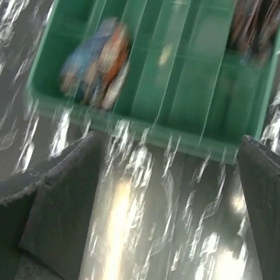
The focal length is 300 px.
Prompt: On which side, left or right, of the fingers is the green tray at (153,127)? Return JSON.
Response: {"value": "left"}

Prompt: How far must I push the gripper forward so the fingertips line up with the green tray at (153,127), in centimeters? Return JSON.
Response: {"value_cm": 14.5}

